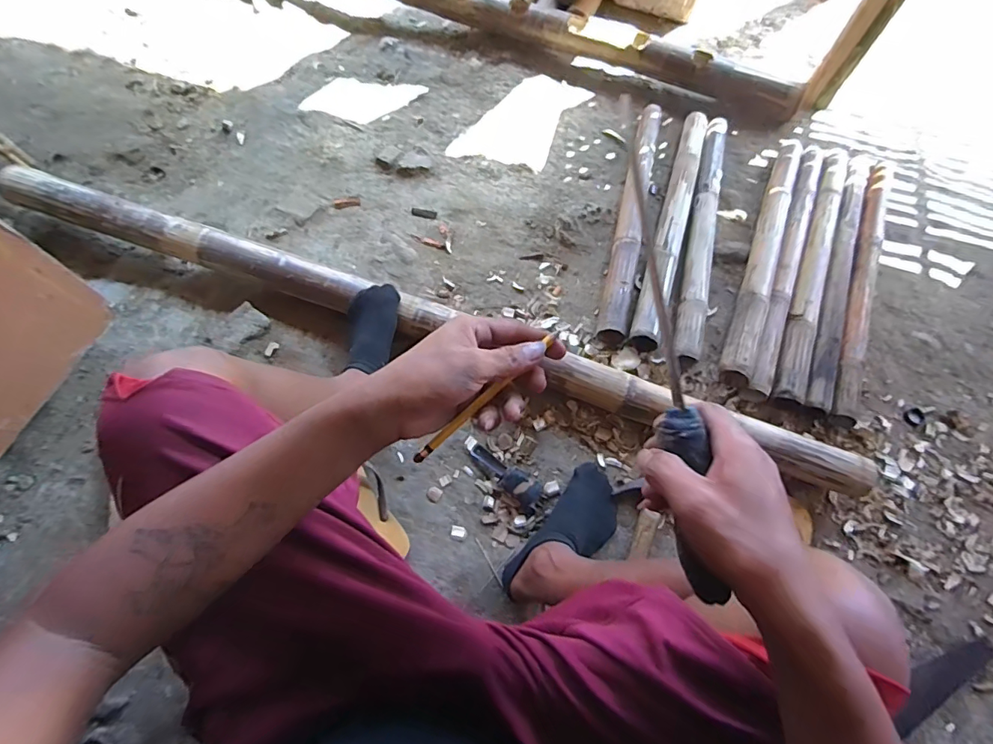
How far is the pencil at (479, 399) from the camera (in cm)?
36.7
